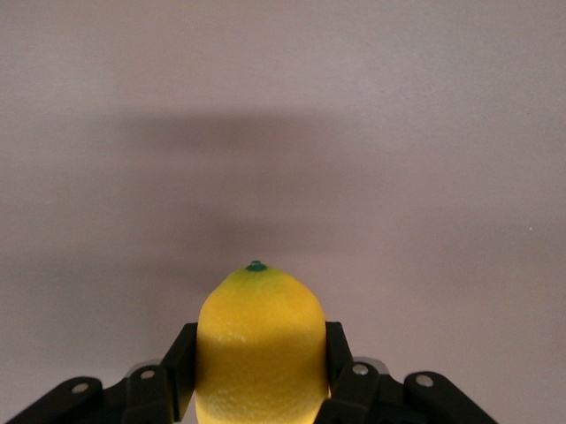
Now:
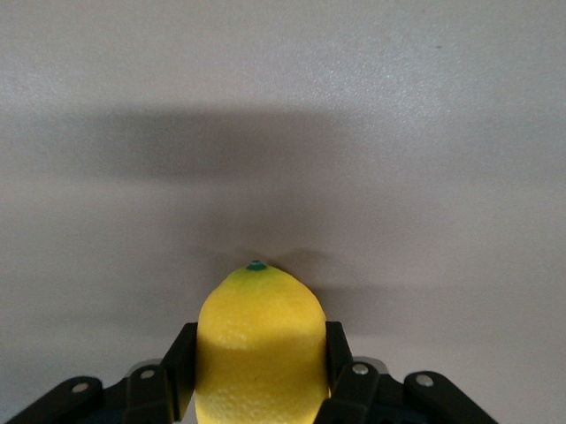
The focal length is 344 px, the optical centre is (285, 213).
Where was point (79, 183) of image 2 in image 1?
[197, 161]
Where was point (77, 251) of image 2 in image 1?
[192, 198]
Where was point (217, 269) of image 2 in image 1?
[268, 208]
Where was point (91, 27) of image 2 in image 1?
[210, 82]
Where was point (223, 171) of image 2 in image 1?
[273, 154]
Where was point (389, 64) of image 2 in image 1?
[359, 99]
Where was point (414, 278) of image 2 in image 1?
[376, 213]
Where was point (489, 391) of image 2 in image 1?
[421, 281]
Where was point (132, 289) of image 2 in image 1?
[221, 219]
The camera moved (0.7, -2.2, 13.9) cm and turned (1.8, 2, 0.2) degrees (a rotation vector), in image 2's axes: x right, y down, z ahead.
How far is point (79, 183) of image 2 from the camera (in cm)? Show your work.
Match in image 1: (197, 161)
Lens distortion: small
Without the rotation = (197, 161) rotated by (-1.8, -2, -0.2) degrees = (184, 172)
Shift in x = 184 - 79 = 105 px
Pixels from centre = 184 - 285 = -101 px
Depth = (focal length × move right - pixels from centre × move ahead) / shift = (344 × 0.7 - (-101) × 13.9) / 105 = (240.8 - (-1403.9)) / 105 = 1644.7 / 105 = 15.7 cm
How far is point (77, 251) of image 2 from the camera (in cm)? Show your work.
Match in image 1: (192, 198)
Lens distortion: small
Without the rotation = (192, 198) rotated by (-1.8, -2, -0.2) degrees = (179, 209)
Shift in x = 179 - 77 = 102 px
Pixels from centre = 179 - 285 = -106 px
Depth = (focal length × move right - pixels from centre × move ahead) / shift = (344 × 0.7 - (-106) × 13.9) / 102 = (240.8 - (-1473.4)) / 102 = 1714.2 / 102 = 16.8 cm
